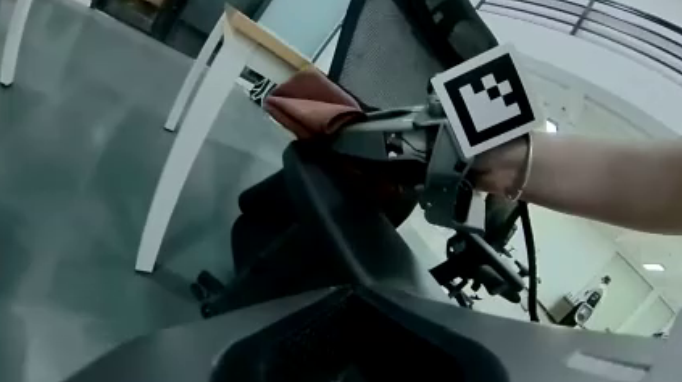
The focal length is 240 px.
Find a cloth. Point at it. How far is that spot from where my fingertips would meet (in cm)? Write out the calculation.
Where the fingertips would meet: pixel (368, 281), depth ≈ 11.0 cm
Cloth: pixel (308, 103), depth ≈ 24.7 cm
Ahead = object depth − fingertip depth = 24.7 − 11.0 = 13.7 cm
Right of the fingertips ≈ -5.3 cm
Down from the fingertips ≈ -12.1 cm
Straight-line distance = √(ahead² + right² + down²) = √(13.7² + (-5.3)² + (-12.1)²) = 19.0 cm
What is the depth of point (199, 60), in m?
1.04
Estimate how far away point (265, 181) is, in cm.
41.8
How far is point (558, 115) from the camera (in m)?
2.98
